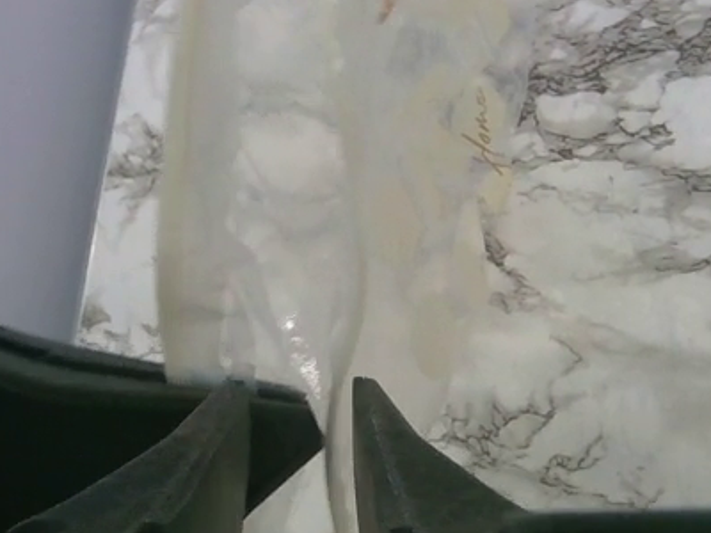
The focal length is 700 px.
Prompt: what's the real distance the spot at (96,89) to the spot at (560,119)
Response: 43.6 centimeters.

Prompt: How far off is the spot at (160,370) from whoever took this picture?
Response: 15.5 centimeters.

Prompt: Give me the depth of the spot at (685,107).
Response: 31.3 centimeters.

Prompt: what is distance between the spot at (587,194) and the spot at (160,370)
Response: 24.0 centimeters.

